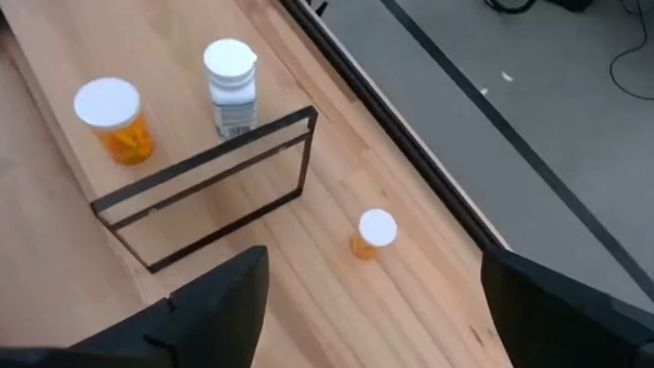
What's the camera-distance offset of the spot at pixel <393, 97> beyond the spot at pixel <146, 99>?
A) 2753 mm B) 1328 mm
B

Compare the depth of the spot at pixel <523, 143> and the spot at pixel <225, 361>; which is closer to the camera?
A) the spot at pixel <523, 143> B) the spot at pixel <225, 361>
B

please estimate depth for the spot at pixel <233, 278>
A) 22 mm B) 162 mm C) 43 mm D) 84 mm
D

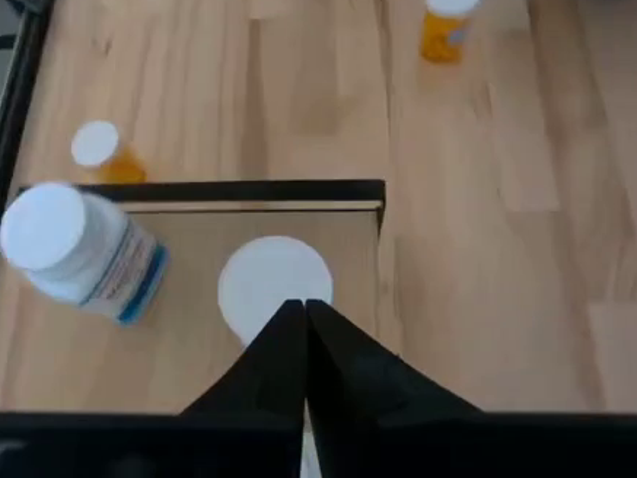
Compare the depth of the spot at pixel <123, 264> and the spot at pixel <446, 13>; which is closer to the camera?
A) the spot at pixel <123, 264> B) the spot at pixel <446, 13>
A

please estimate depth for the spot at pixel <400, 137>
A) 310 mm B) 446 mm
B

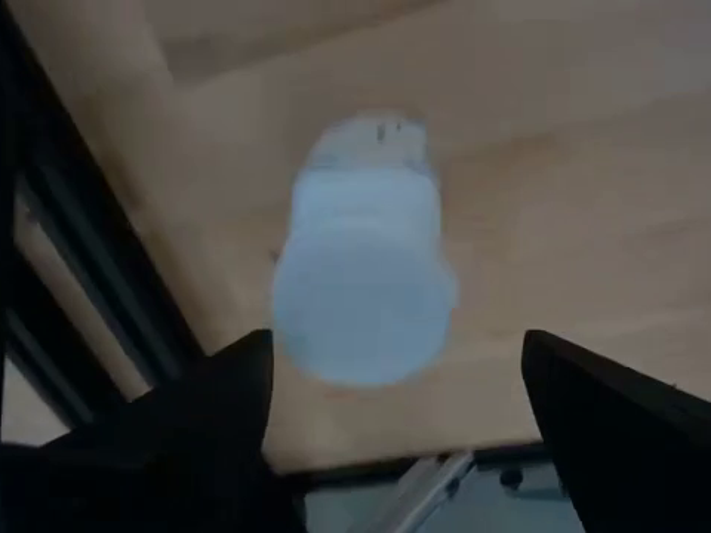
Compare the depth of the spot at pixel <153, 428> and the spot at pixel <651, 129>; which is closer to the camera?
A) the spot at pixel <651, 129> B) the spot at pixel <153, 428>
B

please estimate depth for the spot at pixel <422, 427>
A) 239 mm B) 357 mm
A

